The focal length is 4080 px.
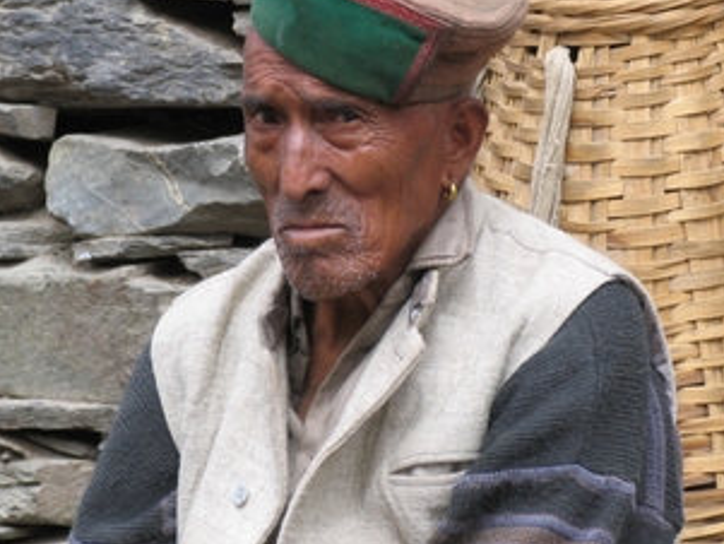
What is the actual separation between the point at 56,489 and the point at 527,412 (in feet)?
10.9

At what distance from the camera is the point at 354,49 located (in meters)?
3.80

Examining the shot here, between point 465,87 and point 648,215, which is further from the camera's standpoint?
point 648,215

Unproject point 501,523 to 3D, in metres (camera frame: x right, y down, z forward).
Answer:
(0.13, 0.23, 3.78)

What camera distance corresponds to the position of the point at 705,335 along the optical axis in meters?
5.17

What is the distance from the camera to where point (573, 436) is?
3803mm

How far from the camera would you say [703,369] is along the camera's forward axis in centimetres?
518

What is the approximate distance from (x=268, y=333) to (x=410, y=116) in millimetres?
358

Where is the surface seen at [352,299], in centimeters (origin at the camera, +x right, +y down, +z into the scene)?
(-1, 3, 414)

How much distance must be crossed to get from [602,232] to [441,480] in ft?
4.42

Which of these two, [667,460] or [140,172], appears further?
[140,172]

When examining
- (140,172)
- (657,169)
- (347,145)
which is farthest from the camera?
(140,172)

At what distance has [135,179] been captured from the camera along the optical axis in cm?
689

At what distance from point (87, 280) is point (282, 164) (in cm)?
306

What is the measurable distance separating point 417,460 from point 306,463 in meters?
0.22

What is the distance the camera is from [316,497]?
3971 mm

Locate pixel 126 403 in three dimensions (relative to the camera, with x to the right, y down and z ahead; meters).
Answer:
(-0.25, 0.14, 4.34)

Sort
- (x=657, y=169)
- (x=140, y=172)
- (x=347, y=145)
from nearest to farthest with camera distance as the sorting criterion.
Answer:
(x=347, y=145) → (x=657, y=169) → (x=140, y=172)

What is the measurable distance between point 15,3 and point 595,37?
1.92 m

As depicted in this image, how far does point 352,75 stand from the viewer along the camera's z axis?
3815mm

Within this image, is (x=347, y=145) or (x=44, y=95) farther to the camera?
(x=44, y=95)

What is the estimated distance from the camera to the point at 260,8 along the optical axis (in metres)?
3.93

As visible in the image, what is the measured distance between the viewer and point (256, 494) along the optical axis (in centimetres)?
402
